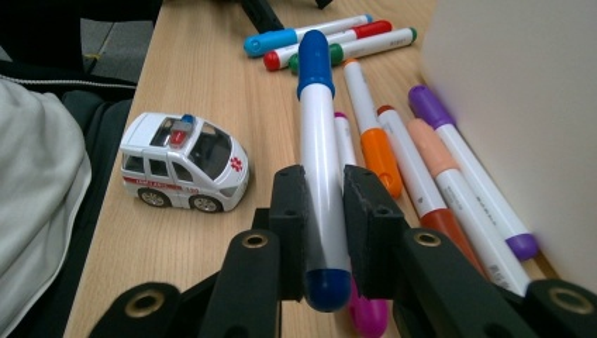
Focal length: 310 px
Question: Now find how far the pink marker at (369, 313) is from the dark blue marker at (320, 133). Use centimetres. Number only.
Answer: 7.6

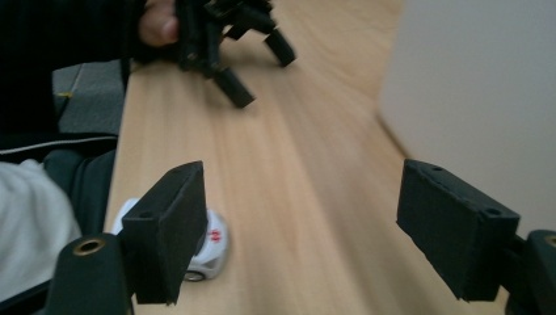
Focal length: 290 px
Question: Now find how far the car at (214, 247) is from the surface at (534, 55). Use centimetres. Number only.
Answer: 18.3

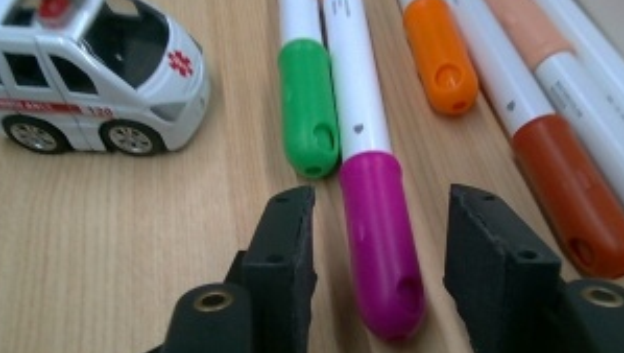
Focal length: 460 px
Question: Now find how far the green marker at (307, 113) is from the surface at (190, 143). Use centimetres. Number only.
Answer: 3.9

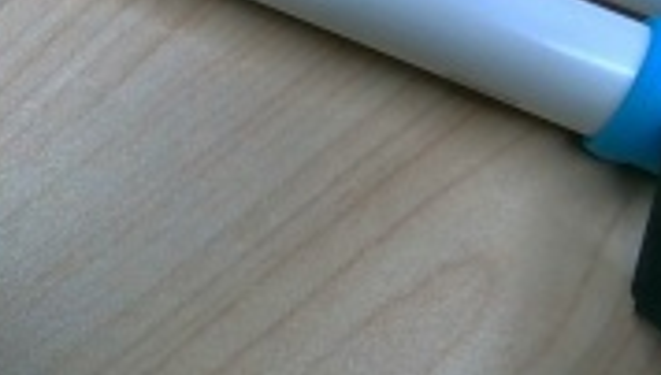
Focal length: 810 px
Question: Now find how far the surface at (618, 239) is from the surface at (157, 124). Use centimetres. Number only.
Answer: 5.9

